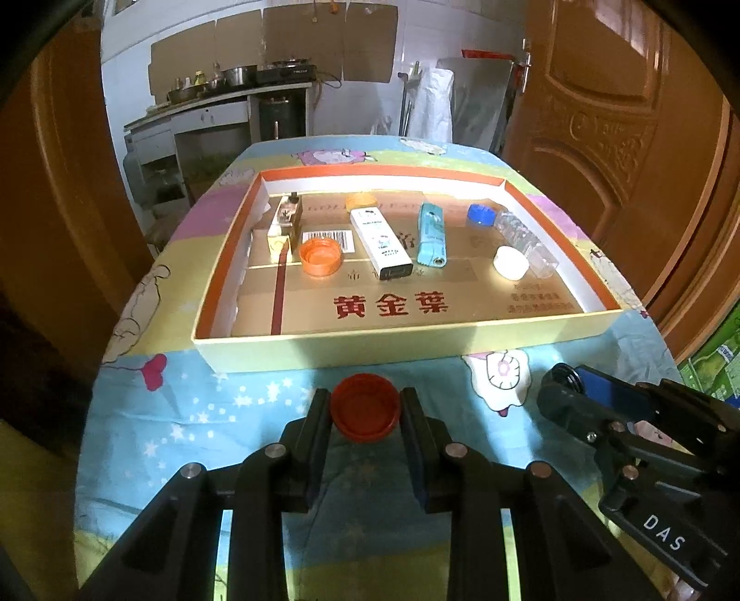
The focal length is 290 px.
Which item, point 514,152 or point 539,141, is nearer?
point 539,141

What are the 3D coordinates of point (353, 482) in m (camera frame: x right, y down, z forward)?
(-0.006, 0.073, 0.117)

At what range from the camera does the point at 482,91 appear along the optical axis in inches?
41.24

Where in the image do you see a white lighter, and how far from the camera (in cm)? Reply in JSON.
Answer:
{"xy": [382, 243], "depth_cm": 20.4}

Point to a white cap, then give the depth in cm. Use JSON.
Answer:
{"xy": [508, 262], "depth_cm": 20.7}

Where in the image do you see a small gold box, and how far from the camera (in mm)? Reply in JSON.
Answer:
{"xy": [285, 227], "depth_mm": 201}

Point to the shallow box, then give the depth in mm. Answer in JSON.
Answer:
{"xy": [407, 341], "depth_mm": 141}

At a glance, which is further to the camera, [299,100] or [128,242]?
[299,100]

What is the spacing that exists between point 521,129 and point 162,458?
3.958ft

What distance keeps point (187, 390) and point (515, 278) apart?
0.814ft

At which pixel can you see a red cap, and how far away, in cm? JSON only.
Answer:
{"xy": [365, 407], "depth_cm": 11.8}

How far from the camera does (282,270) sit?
0.20m

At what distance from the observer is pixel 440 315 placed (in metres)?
0.18

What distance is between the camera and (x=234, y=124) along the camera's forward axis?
1277 millimetres

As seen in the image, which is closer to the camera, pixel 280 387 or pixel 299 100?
pixel 280 387

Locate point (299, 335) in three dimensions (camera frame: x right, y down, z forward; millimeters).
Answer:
(-31, 5, 127)

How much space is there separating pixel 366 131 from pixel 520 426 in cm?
206.4

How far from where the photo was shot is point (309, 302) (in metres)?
0.18

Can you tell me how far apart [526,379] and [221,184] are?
406 millimetres

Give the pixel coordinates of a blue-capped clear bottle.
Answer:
(518,236)

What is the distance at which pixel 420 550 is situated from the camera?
0.313 feet

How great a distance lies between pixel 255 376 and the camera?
5.77 inches

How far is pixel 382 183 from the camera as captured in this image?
0.29 m
